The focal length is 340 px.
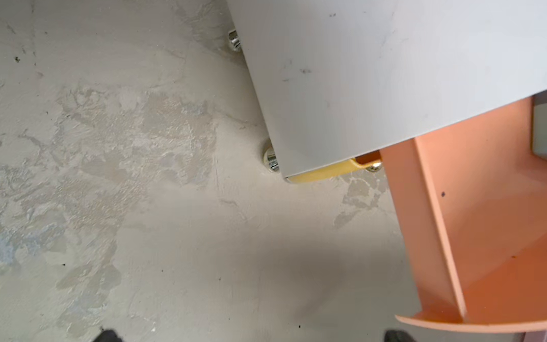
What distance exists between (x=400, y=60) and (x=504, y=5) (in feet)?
0.147

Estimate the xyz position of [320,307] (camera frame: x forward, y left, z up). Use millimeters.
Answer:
(362, -47, -130)

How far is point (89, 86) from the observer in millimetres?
297

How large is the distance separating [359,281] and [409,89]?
26.6cm

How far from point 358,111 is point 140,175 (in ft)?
0.692

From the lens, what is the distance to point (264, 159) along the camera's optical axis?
0.353 metres

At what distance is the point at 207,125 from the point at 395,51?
212 mm

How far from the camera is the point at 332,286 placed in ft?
1.212

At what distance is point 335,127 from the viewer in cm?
19.1

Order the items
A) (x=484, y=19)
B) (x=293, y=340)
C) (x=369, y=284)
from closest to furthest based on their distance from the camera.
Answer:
1. (x=484, y=19)
2. (x=293, y=340)
3. (x=369, y=284)

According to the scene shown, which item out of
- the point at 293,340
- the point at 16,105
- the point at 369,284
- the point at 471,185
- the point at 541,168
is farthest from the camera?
the point at 369,284

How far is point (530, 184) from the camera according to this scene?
239mm

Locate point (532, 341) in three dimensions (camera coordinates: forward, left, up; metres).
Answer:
(0.458, -0.326, -0.200)

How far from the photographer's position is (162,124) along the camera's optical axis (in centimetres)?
31.8

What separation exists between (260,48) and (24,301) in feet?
0.844

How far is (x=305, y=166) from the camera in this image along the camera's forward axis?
226 mm

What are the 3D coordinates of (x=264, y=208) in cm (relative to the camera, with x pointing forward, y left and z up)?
(34.9, 1.1, -3.5)

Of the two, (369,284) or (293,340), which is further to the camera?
(369,284)

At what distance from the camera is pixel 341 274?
1.232 feet

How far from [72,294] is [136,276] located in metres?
0.050

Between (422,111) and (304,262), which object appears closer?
(422,111)

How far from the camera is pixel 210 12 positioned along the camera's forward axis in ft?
1.145

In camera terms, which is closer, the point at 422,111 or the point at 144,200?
the point at 422,111
